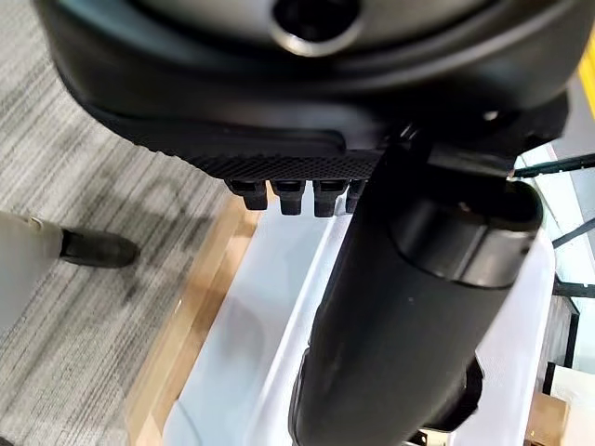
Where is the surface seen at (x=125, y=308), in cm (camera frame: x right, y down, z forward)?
(-36.1, 14.2, 54.6)

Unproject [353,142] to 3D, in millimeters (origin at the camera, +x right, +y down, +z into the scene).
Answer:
(10, -22, 66)

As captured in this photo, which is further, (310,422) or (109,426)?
(109,426)

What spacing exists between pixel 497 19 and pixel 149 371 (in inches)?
27.57

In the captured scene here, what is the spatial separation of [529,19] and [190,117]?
0.062m

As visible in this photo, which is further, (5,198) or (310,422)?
(5,198)

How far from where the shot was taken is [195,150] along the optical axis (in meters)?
0.072

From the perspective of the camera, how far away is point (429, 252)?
0.064 m

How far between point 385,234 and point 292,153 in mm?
32

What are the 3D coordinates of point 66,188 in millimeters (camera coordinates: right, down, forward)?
(-438, -83, 500)

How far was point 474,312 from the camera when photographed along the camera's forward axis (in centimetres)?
7.0

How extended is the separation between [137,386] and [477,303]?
686mm

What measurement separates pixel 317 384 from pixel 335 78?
10.3 centimetres

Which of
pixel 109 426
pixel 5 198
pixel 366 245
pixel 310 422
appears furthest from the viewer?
pixel 109 426

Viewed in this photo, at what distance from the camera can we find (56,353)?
0.492 meters

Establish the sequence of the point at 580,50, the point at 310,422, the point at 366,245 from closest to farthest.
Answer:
the point at 580,50
the point at 366,245
the point at 310,422

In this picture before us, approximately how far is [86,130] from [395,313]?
653mm

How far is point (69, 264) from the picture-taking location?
1.643 ft

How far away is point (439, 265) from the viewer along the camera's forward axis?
2.50 inches

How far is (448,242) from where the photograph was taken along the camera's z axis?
0.200 ft

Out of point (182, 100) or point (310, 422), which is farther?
point (310, 422)

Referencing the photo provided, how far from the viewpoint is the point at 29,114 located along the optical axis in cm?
47.5

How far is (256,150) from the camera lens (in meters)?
0.073
